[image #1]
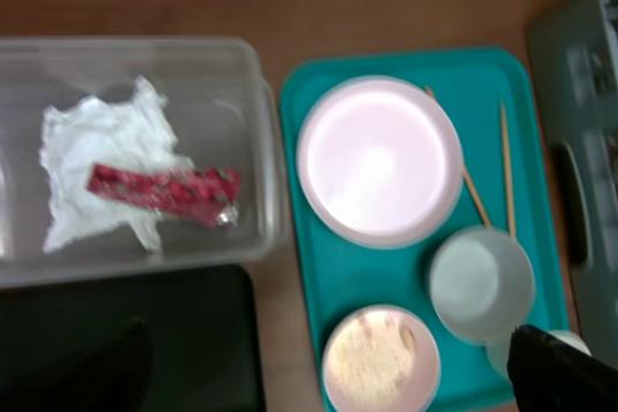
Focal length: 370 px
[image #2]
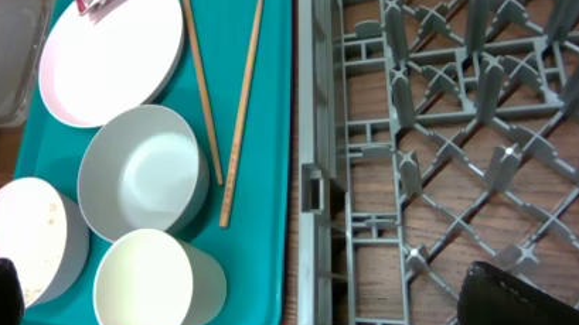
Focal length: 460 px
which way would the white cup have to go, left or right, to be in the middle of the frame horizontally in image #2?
right
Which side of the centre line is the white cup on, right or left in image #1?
right
